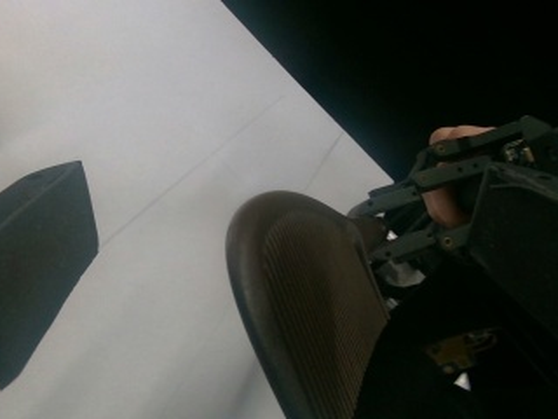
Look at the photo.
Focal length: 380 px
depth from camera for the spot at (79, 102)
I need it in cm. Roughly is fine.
27 cm
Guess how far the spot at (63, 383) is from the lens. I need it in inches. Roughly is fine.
7 in
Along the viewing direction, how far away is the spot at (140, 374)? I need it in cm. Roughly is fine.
21 cm
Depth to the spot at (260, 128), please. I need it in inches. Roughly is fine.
16 in
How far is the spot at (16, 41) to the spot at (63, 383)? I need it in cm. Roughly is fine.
24 cm
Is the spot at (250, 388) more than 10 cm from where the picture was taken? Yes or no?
yes
